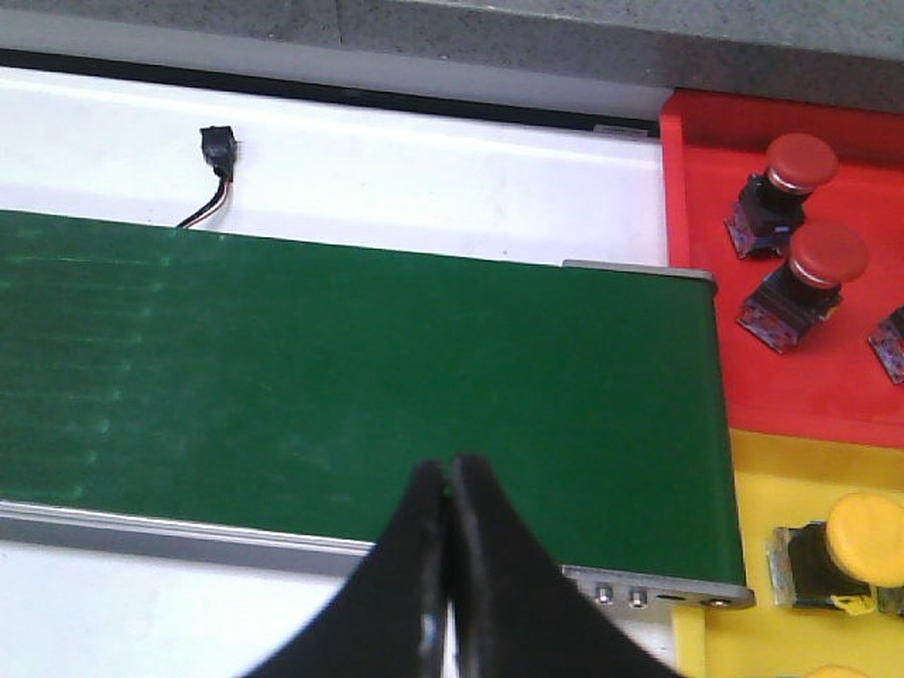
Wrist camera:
In the gripper's forward direction, the gap from the tips to the glossy green conveyor belt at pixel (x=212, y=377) measures 7.5 inches.
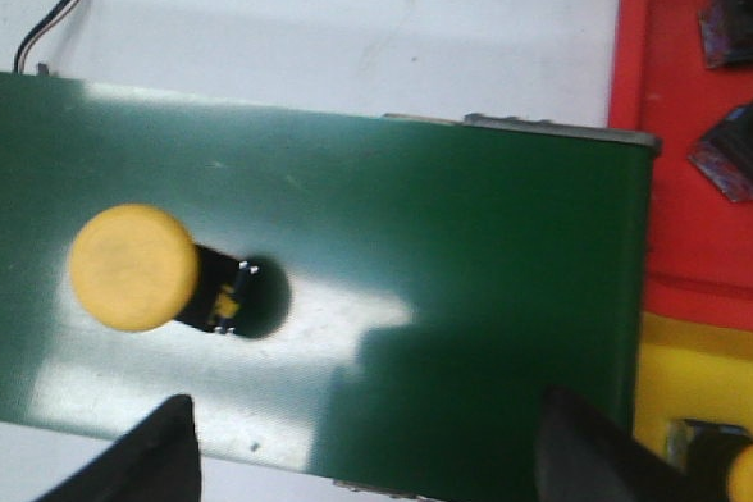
In the gripper's forward direction, the gap from the tips to the glossy green conveyor belt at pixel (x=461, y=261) measures 5.4 inches.
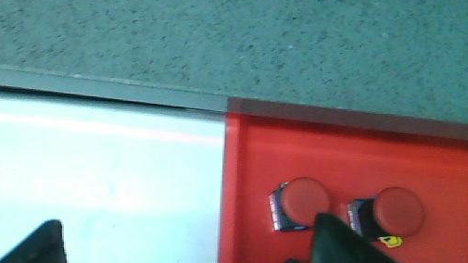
In the gripper's forward direction, the gap from the tips to the red tray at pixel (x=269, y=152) measures 11.9 inches.
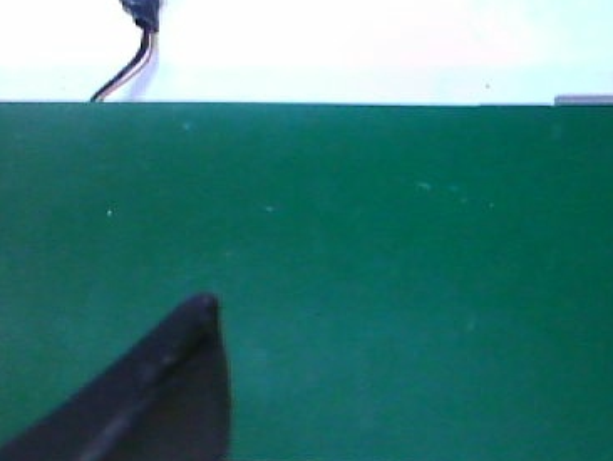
In the gripper's forward direction, the gap from the tips to the glossy green conveyor belt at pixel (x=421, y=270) measures 6.8 inches.
